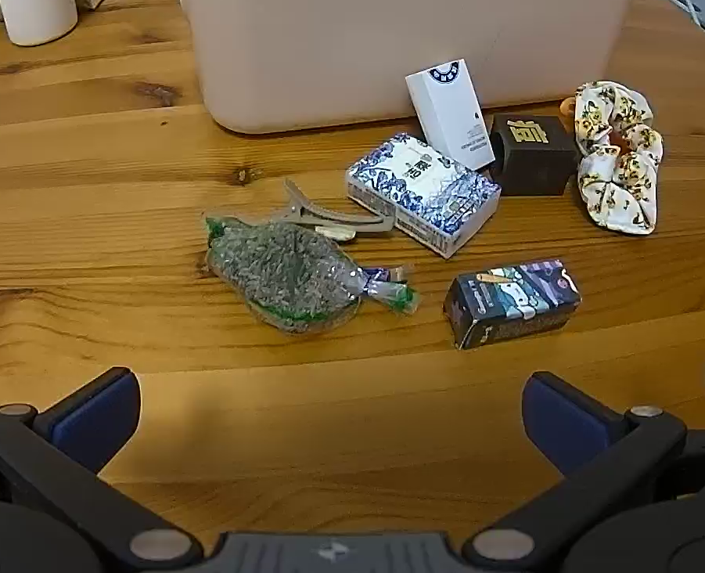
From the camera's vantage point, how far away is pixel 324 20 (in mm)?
268

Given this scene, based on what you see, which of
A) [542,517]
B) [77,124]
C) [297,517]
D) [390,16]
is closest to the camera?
[542,517]

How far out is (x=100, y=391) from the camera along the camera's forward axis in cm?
12.2

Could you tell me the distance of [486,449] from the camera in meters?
0.22

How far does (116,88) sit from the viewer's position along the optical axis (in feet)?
1.20

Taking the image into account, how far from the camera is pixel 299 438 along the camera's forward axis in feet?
0.71

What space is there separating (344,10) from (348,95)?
0.06 m

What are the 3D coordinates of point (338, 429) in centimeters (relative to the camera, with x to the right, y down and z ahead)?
(-0.5, 5.5, 21.9)

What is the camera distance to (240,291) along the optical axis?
0.23 metres

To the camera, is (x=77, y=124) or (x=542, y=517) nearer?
(x=542, y=517)

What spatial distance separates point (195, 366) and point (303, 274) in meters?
0.06

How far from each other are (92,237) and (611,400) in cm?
25.8

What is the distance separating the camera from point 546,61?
32.9 centimetres

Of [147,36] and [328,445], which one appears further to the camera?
[147,36]

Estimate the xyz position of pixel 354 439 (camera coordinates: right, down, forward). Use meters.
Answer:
(0.001, 0.058, 0.217)

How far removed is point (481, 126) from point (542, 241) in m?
0.07

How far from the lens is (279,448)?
0.21 m

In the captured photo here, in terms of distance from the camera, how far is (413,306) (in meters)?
0.25

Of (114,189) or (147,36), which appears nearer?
(114,189)

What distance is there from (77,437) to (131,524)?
0.05 meters

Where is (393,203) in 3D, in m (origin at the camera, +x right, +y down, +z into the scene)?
(0.019, -0.040, 0.276)

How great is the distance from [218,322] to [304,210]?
0.07 m

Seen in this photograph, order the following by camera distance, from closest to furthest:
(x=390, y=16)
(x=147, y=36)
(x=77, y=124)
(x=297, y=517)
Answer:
(x=297, y=517)
(x=390, y=16)
(x=77, y=124)
(x=147, y=36)
